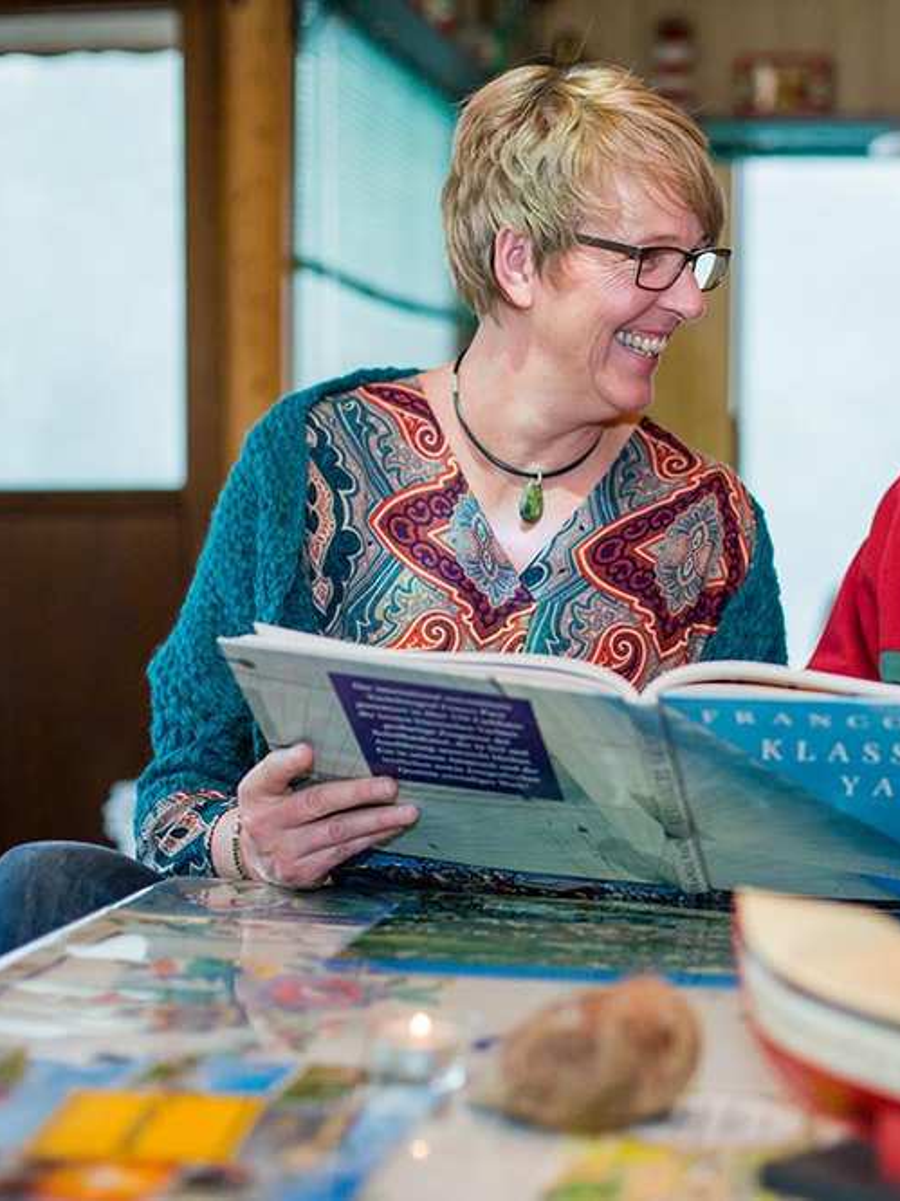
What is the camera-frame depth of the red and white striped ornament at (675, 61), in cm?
646.9
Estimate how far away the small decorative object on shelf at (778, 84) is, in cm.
650.4
